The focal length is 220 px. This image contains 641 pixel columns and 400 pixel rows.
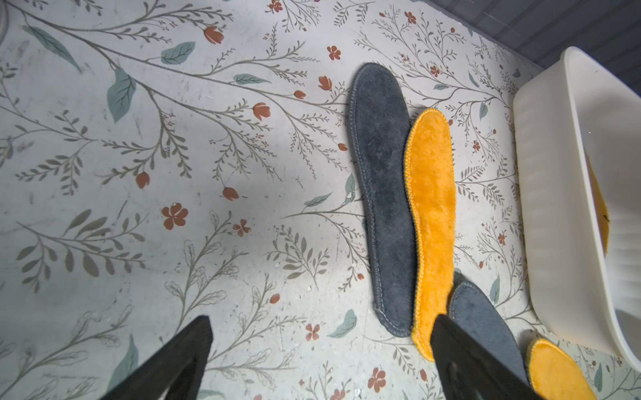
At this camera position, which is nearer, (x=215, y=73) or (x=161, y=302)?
(x=161, y=302)

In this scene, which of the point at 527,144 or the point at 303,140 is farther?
the point at 527,144

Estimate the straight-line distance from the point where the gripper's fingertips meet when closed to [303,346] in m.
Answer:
0.093

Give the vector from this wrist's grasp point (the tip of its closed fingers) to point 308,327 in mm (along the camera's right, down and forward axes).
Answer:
(-10, 42, 79)

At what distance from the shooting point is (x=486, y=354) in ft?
0.238

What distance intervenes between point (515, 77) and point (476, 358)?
1.535 ft

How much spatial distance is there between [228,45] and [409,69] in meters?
0.210

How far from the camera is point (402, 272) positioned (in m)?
0.207

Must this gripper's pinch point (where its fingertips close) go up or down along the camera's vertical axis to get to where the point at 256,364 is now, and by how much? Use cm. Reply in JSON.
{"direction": "down", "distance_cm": 5.7}

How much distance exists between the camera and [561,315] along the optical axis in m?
0.234

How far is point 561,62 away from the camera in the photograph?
0.277m

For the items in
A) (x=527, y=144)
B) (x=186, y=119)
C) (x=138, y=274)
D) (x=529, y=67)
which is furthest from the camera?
(x=529, y=67)

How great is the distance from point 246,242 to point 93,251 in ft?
0.297

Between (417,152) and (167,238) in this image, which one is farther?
(417,152)

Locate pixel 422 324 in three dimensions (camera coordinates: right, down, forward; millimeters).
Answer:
(89, 102, 196)

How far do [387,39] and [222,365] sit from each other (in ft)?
1.146

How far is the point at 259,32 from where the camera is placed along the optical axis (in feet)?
0.700

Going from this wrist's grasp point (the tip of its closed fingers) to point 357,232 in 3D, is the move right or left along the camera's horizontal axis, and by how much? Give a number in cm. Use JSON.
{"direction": "right", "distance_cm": 3.4}

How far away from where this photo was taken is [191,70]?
18.3cm

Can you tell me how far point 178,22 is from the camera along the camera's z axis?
188 mm

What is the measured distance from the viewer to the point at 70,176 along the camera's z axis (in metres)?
0.142

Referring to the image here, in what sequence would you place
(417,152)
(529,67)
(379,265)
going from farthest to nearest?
(529,67) → (417,152) → (379,265)

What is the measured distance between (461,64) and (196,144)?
36.1 centimetres

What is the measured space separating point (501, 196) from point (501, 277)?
0.316ft

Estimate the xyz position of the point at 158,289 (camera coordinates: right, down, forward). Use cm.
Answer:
(-10.6, 5.5, 14.6)

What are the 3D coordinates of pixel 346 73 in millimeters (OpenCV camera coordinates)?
(27, -127, 242)

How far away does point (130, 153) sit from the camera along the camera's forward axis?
15.6 cm
